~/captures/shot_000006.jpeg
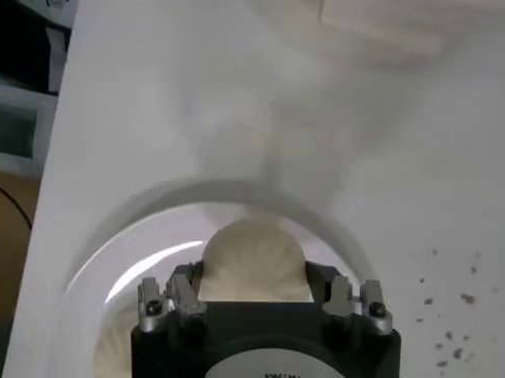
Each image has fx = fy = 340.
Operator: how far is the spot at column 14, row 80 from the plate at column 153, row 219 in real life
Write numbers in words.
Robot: six hundred ninety-three millimetres
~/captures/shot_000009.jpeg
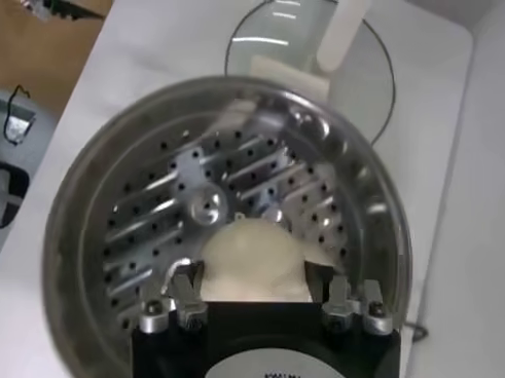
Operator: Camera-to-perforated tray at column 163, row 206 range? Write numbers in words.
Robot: three hundred twenty-seven millimetres
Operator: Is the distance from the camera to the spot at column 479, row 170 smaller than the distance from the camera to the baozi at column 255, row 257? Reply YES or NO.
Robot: NO
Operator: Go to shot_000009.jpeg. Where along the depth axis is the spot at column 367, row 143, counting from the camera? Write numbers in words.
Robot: two hundred ninety-nine millimetres
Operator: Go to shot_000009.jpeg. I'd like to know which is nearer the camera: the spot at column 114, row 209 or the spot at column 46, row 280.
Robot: the spot at column 46, row 280
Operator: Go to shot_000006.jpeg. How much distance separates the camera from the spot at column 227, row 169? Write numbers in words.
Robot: three hundred thirty-eight millimetres
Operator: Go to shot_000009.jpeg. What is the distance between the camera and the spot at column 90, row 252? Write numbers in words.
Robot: three hundred eight millimetres
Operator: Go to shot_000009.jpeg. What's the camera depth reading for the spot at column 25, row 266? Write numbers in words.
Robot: four hundred thirty-one millimetres
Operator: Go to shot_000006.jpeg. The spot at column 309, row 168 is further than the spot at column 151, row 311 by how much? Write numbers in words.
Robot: one hundred ninety-six millimetres
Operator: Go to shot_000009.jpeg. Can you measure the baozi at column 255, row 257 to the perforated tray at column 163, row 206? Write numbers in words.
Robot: one hundred thirty-six millimetres
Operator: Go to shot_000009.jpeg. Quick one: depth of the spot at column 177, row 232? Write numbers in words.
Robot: three hundred twenty-six millimetres
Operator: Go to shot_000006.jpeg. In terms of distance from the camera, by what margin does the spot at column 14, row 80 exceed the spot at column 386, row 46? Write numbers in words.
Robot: three hundred ninety-two millimetres
